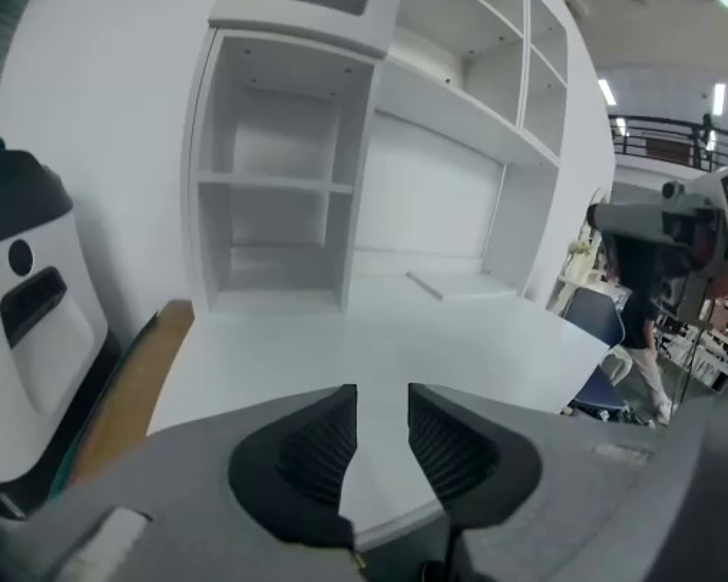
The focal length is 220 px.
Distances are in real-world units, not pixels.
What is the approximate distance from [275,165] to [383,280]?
44.4 cm

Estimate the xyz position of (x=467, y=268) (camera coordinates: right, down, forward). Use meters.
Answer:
(0.441, -0.093, 0.851)

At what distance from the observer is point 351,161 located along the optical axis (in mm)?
368

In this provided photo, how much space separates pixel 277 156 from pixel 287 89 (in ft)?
0.551

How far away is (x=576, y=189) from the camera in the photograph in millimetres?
955

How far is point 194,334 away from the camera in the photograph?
0.322 m

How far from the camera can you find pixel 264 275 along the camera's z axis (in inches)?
21.61

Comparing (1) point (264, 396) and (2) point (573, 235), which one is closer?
(1) point (264, 396)

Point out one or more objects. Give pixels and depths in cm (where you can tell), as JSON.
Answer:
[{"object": "person", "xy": [647, 331]}, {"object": "desktop", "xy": [366, 331], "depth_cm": 41.3}]

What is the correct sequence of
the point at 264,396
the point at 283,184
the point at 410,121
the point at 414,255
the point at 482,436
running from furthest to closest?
the point at 414,255
the point at 410,121
the point at 283,184
the point at 264,396
the point at 482,436

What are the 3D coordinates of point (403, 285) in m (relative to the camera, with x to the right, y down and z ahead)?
(0.119, -0.015, 0.647)

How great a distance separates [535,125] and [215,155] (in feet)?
3.285

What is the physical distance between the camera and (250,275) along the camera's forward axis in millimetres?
539

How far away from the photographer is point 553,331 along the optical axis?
1.594ft

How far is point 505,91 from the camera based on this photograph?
1.275 ft

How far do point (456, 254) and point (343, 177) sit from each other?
582mm

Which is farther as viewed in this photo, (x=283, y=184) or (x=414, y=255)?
(x=414, y=255)

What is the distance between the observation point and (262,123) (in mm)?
437
